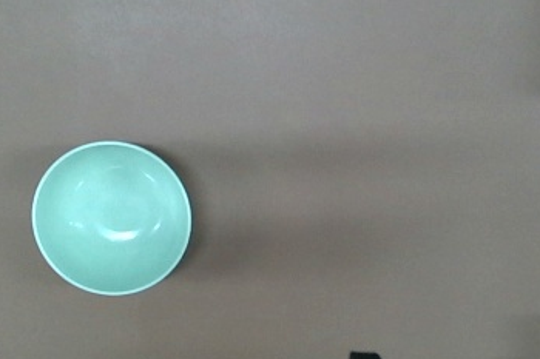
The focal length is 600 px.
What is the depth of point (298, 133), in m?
0.545
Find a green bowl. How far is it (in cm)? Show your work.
Pixel: (111, 214)
Edges: (33, 218), (190, 218)
Size in the image = 190 - 33 = 157 px
True size: about 13.5 cm
Depth = focal length * true size / size in the image = 600 * 13.5 / 157 = 51.6 cm
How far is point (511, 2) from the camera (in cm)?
52.3
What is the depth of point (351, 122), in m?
0.542
